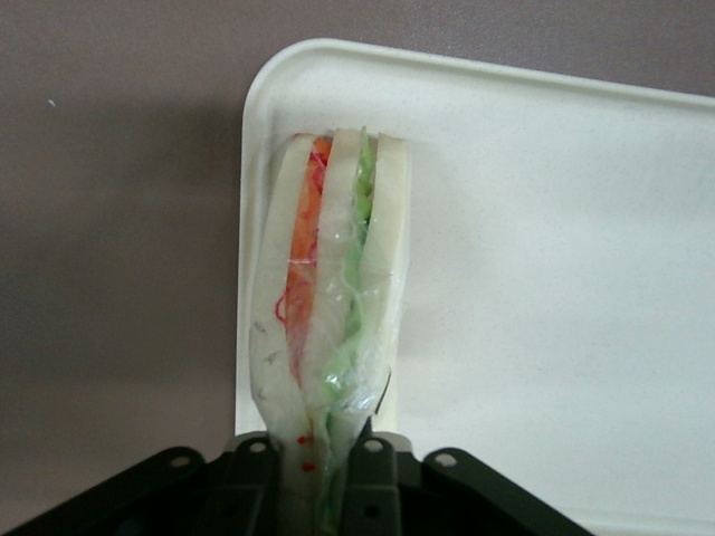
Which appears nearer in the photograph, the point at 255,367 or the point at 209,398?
the point at 255,367

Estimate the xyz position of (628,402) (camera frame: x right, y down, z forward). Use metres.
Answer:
(0.156, 0.075, 0.251)

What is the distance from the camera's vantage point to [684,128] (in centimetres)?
19.3

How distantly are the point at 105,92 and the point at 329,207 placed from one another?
0.121 meters

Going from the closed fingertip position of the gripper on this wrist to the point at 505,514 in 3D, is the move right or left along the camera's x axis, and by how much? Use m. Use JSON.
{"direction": "right", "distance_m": 0.043}

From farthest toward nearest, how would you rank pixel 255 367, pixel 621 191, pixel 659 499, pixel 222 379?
pixel 659 499
pixel 222 379
pixel 621 191
pixel 255 367

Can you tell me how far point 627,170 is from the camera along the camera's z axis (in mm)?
199

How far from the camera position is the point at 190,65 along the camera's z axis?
18.0cm

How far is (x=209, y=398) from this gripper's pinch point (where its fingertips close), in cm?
11.2

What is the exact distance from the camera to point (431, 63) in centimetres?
18.0

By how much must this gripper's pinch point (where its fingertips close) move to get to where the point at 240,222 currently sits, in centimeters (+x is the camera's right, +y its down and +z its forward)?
(-4.5, -7.7, 4.2)

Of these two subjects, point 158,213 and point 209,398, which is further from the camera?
point 209,398

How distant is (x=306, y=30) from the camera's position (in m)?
0.176

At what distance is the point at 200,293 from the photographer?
0.220 meters

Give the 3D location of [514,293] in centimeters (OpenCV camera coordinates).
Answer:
(7.9, 1.0, 22.2)

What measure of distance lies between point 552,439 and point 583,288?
0.100 metres

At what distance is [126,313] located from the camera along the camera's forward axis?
0.224 m

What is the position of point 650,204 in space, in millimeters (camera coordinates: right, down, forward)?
(139, -33, 206)

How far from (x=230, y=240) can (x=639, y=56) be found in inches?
7.79

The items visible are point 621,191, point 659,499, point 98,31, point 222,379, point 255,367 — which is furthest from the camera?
point 659,499

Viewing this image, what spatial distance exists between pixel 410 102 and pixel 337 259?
9.4 cm

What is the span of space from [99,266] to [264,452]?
0.153 metres

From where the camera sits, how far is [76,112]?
186 mm

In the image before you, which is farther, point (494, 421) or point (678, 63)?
point (494, 421)

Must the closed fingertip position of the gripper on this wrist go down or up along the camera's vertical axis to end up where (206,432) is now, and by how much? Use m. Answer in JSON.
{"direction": "down", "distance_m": 0.042}

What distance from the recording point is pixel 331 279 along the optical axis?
0.124 metres

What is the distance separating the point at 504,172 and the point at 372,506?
159 mm
